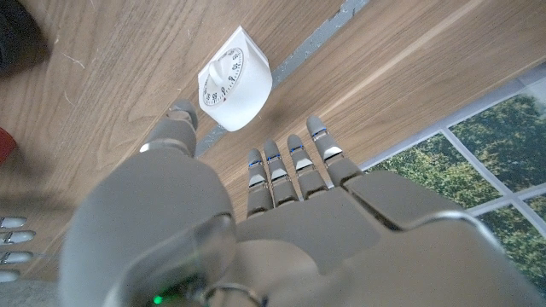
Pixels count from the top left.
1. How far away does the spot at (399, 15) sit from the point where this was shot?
about 228 millimetres
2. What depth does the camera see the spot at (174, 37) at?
about 215 millimetres
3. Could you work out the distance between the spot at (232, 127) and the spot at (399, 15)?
about 233 millimetres
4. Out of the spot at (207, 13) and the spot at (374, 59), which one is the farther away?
the spot at (374, 59)
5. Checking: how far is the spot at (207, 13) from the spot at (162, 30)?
about 53 millimetres
